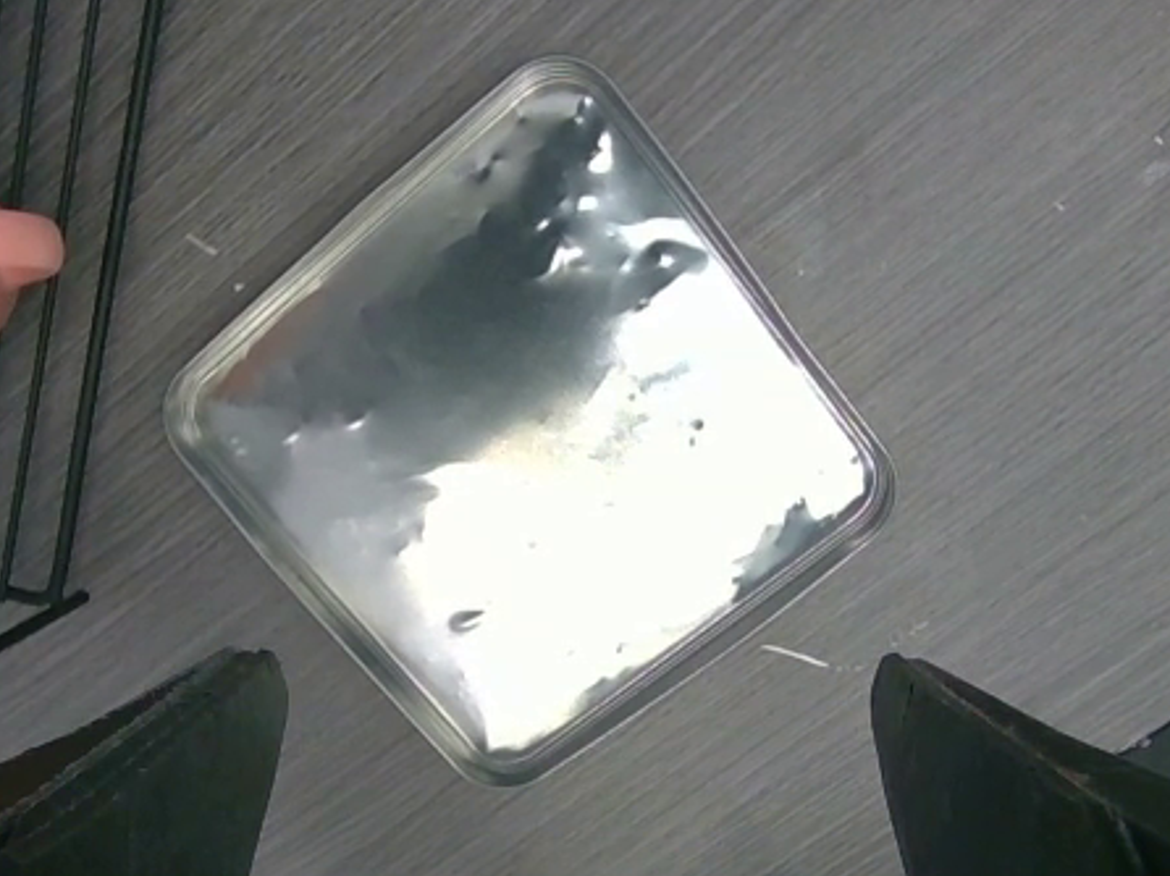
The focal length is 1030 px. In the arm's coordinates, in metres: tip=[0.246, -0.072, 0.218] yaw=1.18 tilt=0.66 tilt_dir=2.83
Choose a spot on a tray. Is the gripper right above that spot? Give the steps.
Tray: pixel (523, 431)
Where the gripper would land: (614, 467)
Error right in the picture ≈ -0.031 m
Error up in the picture ≈ 0.012 m
Picture right, in the arm's axes = (cos(yaw), sin(yaw)) = (cos(1.18), sin(1.18)) = (0.381, 0.925)
Picture up, in the arm's axes = (-sin(yaw), cos(yaw)) = (-0.925, 0.381)
Move = error right · picture right + error up · picture up = -0.031 · (0.381, 0.925) + 0.012 · (-0.925, 0.381) = (-0.023, -0.024) m
New position = tip + move = (0.246, -0.072) + (-0.023, -0.024) = (0.223, -0.096) m
Length of the move = √((-0.023)² + (-0.024)²) = 0.033 m
Lined up (within 0.02 m)? 0.033 ≥ 0.02, so no
